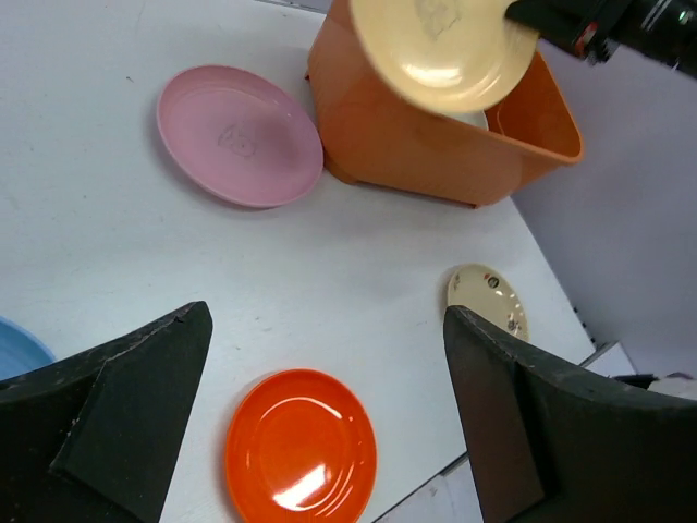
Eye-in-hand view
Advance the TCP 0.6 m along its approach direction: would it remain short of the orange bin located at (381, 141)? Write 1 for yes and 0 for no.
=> 0
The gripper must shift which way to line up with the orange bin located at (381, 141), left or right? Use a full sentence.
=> To center on the orange bin located at (381, 141), the arm must translate right.
